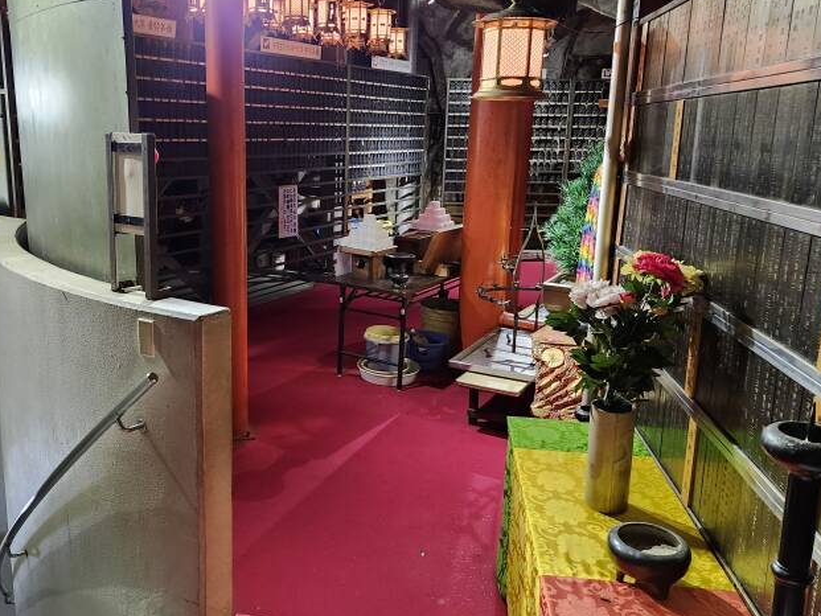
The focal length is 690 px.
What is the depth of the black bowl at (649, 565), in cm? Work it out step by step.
Endpoints: (609, 552), (691, 552)
True size ≈ 25.3 cm
Size in the image = 691 - 609 = 82 px
Depth = focal length · true size / size in the image = 690 · 25.3 / 82 = 212.9 cm
